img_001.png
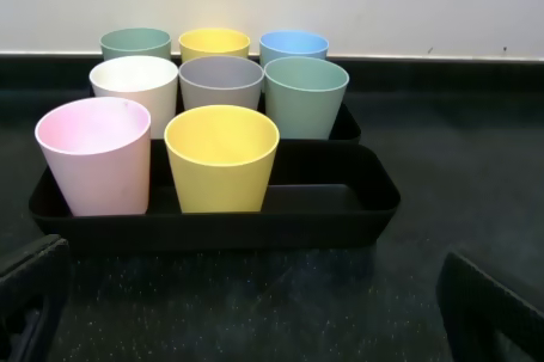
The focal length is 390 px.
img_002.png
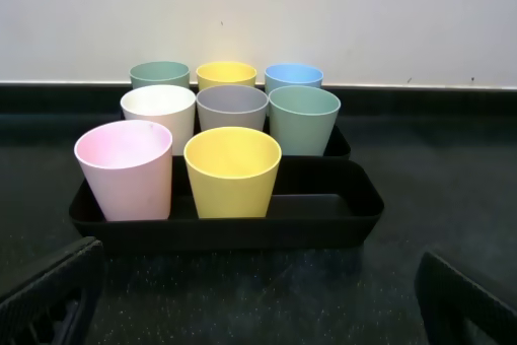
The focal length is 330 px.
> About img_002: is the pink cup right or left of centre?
left
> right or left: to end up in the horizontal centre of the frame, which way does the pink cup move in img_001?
right
